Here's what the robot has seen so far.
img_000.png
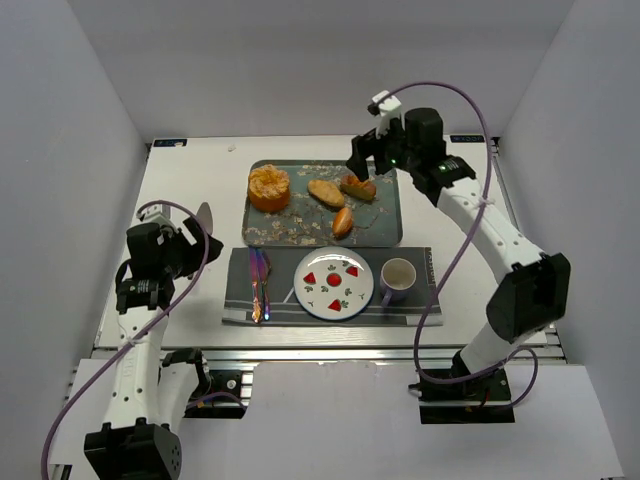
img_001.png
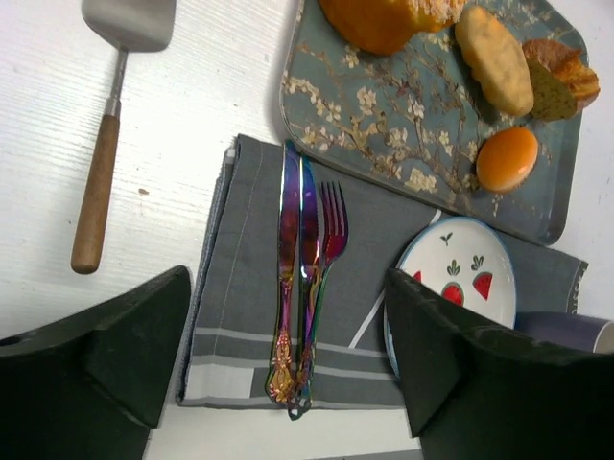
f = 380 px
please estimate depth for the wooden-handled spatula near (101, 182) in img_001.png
Around 21.5 centimeters.
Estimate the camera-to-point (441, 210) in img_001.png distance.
41.3 centimeters from the camera.
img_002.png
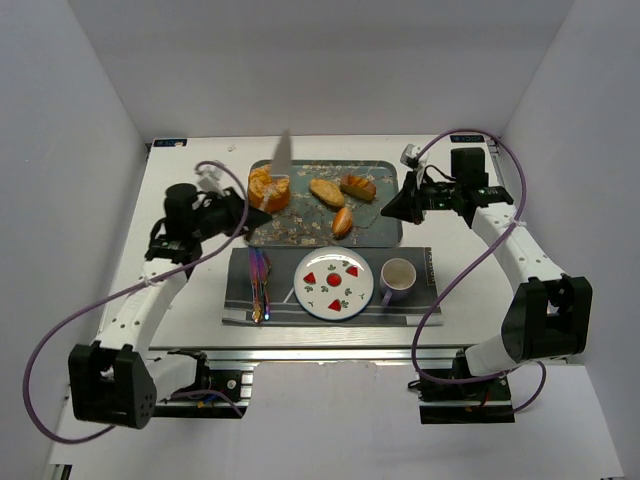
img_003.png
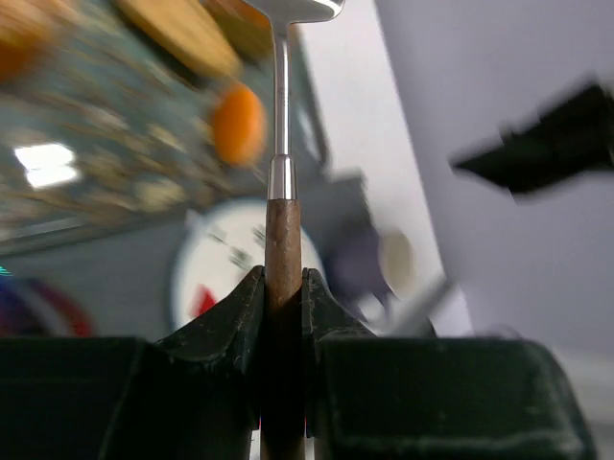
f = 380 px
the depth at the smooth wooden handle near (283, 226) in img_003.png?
I'd estimate 12.0 centimeters.
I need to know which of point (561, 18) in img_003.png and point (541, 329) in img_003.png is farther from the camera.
Point (541, 329) in img_003.png is further.
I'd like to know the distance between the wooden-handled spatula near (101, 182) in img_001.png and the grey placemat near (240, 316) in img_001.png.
Approximately 14.7 centimeters.
